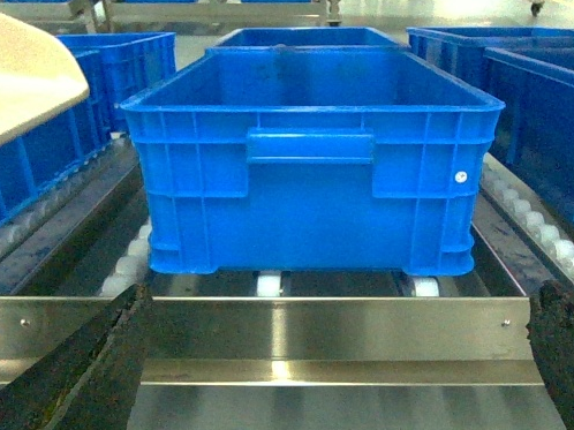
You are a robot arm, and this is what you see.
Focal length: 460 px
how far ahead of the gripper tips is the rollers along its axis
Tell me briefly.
Close to 26.2 cm.

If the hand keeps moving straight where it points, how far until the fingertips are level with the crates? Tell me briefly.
26.4 cm more.

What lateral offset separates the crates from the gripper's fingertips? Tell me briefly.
Should be 0.2 cm left.

